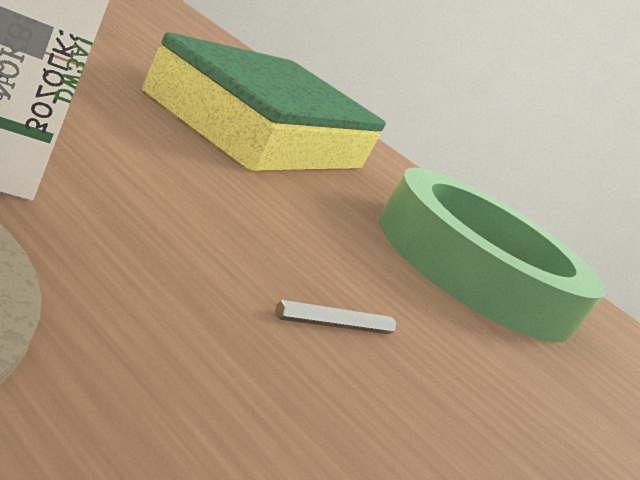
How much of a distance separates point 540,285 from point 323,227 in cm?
8.9

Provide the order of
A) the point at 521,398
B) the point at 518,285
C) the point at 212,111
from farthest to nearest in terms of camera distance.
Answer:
the point at 212,111
the point at 518,285
the point at 521,398

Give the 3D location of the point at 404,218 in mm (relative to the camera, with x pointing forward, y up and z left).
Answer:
(309, 9, -36)

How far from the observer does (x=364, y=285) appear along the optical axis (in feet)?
0.852

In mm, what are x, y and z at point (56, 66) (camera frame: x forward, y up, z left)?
(181, 44, 66)

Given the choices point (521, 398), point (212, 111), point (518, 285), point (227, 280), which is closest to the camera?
point (227, 280)

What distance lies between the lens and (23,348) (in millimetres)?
140

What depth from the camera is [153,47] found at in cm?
41.0

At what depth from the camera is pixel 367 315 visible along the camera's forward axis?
0.743 ft

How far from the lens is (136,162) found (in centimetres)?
25.6

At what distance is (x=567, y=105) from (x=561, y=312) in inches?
118.36

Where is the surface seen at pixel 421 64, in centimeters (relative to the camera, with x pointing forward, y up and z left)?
(313.3, 76.4, -44.2)

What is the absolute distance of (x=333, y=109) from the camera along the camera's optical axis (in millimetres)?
346

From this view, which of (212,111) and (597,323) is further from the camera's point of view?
(597,323)

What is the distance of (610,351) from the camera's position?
0.332 m

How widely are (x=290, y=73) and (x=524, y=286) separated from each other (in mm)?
167

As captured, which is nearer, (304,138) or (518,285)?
(518,285)

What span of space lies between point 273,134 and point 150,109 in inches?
2.29

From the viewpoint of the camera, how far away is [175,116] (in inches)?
12.55

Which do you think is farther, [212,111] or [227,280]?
[212,111]

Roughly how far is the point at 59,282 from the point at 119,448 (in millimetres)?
53

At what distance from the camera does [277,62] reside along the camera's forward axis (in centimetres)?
38.2

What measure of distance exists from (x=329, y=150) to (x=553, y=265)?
4.82 inches
